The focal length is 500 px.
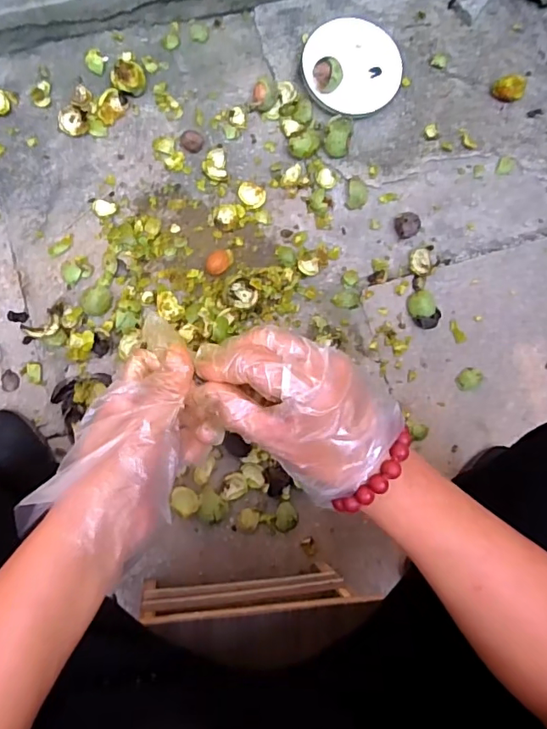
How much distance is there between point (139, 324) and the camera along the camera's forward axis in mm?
756

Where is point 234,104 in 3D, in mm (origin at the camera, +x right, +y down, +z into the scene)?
(-68, -446, 847)

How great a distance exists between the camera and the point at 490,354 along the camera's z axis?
855mm

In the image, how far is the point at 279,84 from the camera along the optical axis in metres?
0.846

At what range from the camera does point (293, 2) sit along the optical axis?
86.4cm

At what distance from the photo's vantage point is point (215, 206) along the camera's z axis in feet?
2.676

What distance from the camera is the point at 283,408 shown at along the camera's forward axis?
0.978ft

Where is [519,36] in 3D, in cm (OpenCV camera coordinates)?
(45.5, -61.0, 93.7)

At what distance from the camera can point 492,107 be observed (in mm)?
912

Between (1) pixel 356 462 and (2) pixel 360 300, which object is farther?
(2) pixel 360 300

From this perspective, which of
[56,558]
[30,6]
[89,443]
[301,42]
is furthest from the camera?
[301,42]

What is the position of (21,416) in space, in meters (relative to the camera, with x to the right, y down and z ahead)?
(-0.363, 0.075, 0.712)

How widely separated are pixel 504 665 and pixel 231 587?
1.307ft

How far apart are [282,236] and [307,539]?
0.483 meters

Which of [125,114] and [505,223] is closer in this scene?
[125,114]

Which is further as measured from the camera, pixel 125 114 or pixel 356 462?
pixel 125 114

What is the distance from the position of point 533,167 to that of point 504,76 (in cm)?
17.1

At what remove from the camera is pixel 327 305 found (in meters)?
0.828

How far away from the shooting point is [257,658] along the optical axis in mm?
544

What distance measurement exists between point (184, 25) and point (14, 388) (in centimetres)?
65.8

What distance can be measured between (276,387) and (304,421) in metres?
0.026

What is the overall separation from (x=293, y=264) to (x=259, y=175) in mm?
166

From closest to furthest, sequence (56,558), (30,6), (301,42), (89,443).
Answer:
(56,558)
(89,443)
(30,6)
(301,42)
